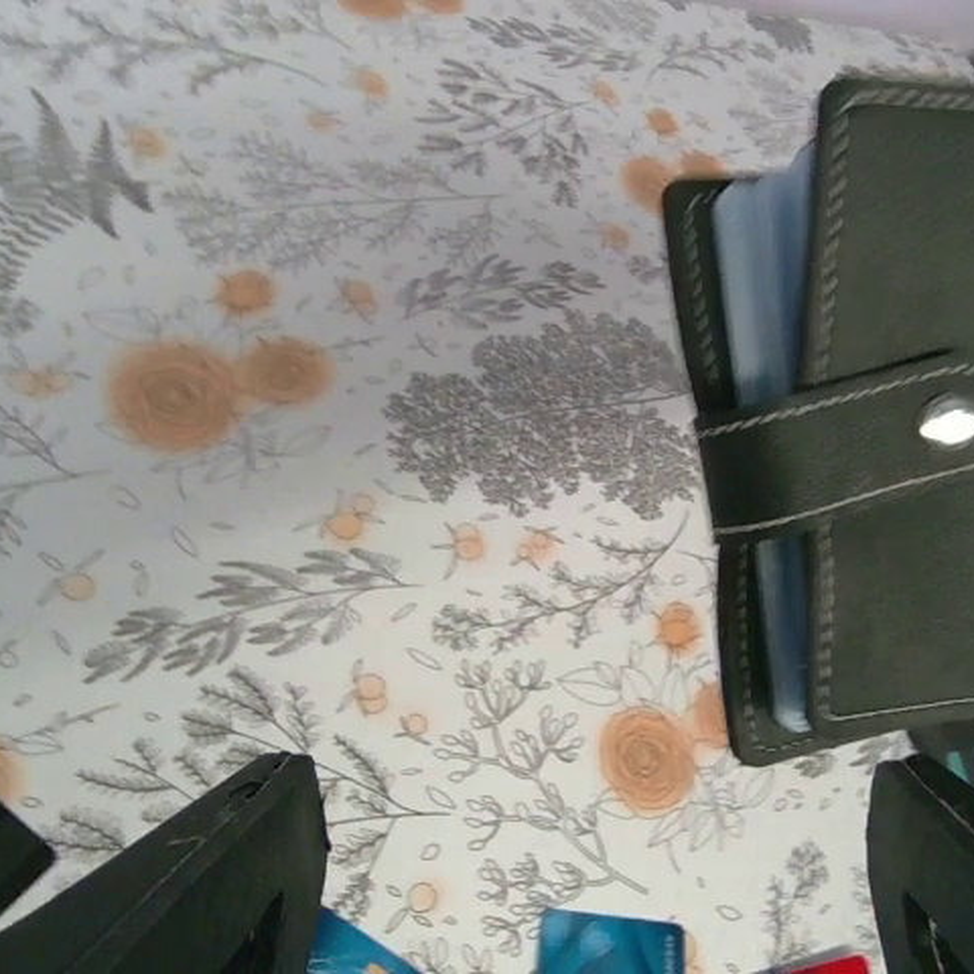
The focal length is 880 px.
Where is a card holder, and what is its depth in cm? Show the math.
Pixel: (970, 268)
Edges: (888, 82), (961, 719)
Span in pixels = sqrt((961 - 888)^2 + (719 - 82)^2) = 641 px
True span: about 10.5 cm
Distance from the camera = focal length * true span / span in pixels = 880 * 10.5 / 641 = 14.4 cm
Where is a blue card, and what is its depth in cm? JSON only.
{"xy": [761, 214], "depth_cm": 14.2}
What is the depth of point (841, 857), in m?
0.345
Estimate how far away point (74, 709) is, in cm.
26.4
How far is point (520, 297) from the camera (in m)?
0.406
